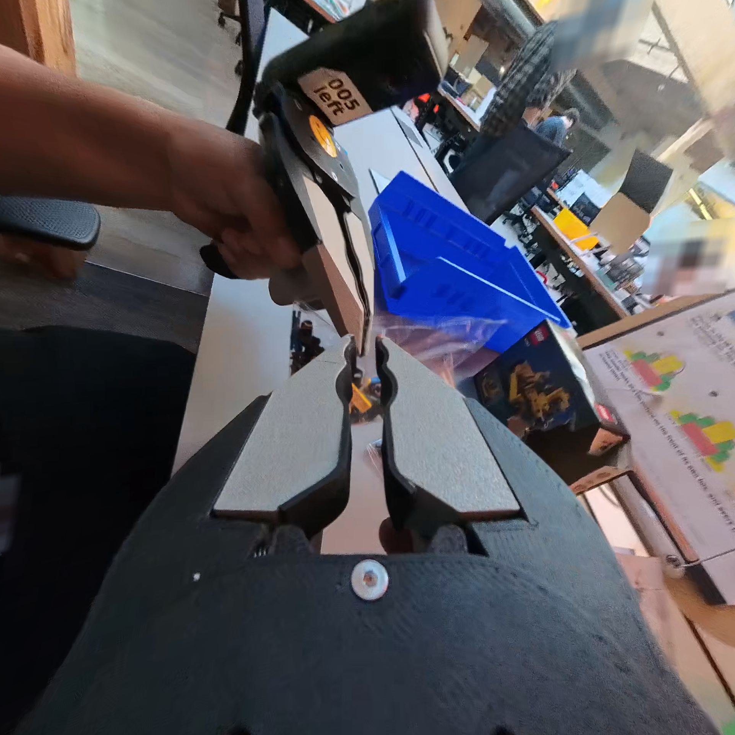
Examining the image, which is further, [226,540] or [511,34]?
[511,34]

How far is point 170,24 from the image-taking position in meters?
2.541

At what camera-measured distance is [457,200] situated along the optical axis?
1.163 metres

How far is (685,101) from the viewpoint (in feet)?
15.832

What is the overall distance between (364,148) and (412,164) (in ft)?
1.001

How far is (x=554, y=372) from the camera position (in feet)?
1.061

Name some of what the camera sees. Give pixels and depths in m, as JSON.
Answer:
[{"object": "bag", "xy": [449, 338], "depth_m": 0.144}, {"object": "Lego box", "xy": [545, 394], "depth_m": 0.324}, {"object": "blue bin", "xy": [457, 270], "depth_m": 0.354}]

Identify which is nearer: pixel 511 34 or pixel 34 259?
pixel 34 259

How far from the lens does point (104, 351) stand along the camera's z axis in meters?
0.356

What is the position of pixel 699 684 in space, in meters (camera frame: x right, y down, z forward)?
(0.354, 0.338, 0.330)

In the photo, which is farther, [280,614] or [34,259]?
[34,259]

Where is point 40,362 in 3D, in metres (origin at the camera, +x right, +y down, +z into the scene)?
(-0.329, -0.005, 0.312)

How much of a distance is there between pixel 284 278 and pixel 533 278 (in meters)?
0.498

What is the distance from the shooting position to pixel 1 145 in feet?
0.630

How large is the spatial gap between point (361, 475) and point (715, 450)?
38.2 centimetres

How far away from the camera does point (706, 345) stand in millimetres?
365

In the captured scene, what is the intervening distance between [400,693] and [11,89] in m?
0.329

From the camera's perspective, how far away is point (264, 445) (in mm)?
79
